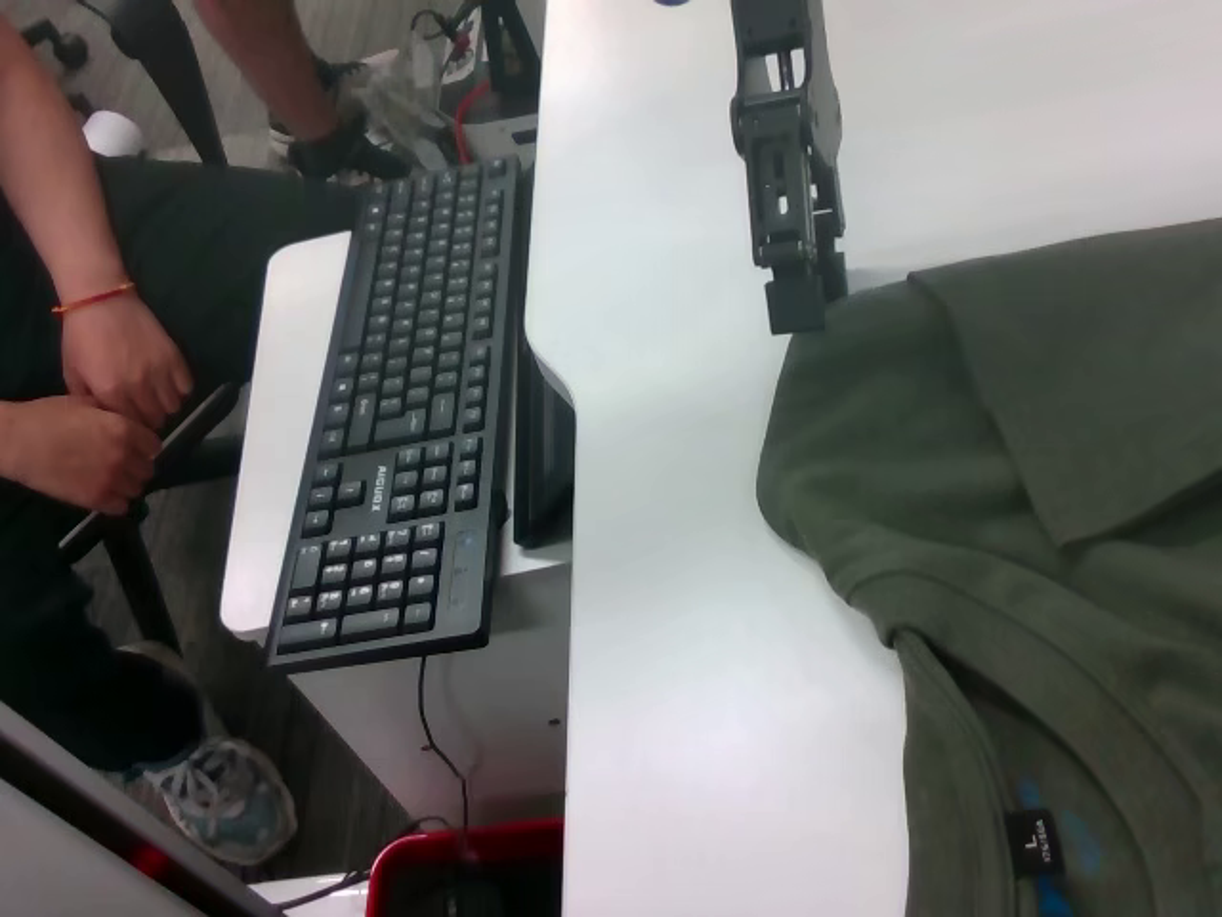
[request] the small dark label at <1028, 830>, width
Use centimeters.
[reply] 1.2 centimetres
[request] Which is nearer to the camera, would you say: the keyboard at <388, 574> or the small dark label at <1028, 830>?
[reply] the small dark label
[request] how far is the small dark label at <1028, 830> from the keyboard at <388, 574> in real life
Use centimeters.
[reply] 43.0 centimetres
